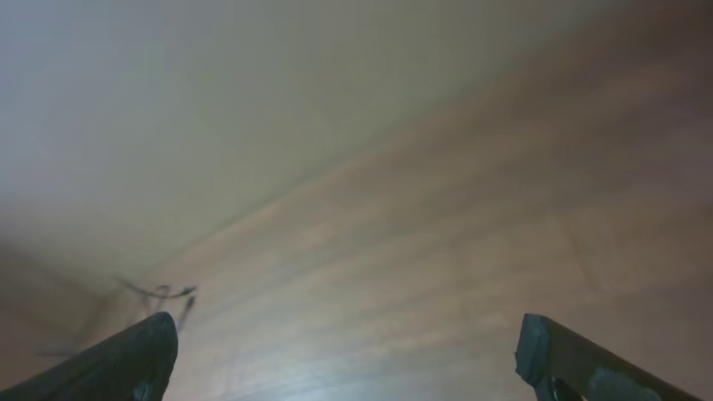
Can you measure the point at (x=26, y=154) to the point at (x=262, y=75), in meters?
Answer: About 0.495 metres, straight-line.
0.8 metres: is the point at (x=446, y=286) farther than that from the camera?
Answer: No.
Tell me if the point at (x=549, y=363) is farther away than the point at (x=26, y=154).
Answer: No.
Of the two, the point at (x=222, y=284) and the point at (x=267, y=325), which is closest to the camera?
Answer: The nearer one is the point at (x=267, y=325).
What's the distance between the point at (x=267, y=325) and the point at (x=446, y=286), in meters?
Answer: 0.260 metres or so.
